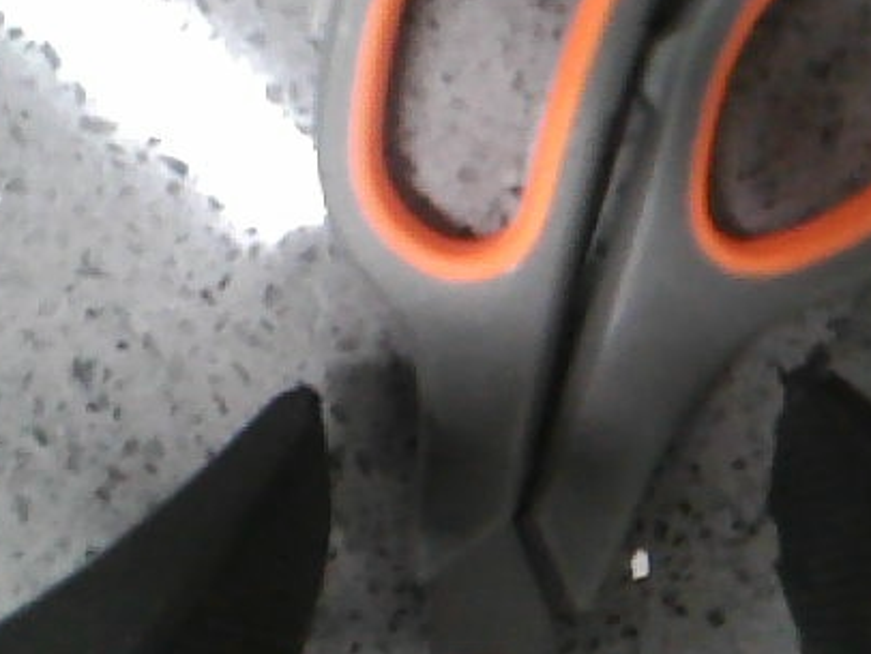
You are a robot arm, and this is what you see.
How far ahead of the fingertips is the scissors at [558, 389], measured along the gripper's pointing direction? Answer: 0.7 centimeters
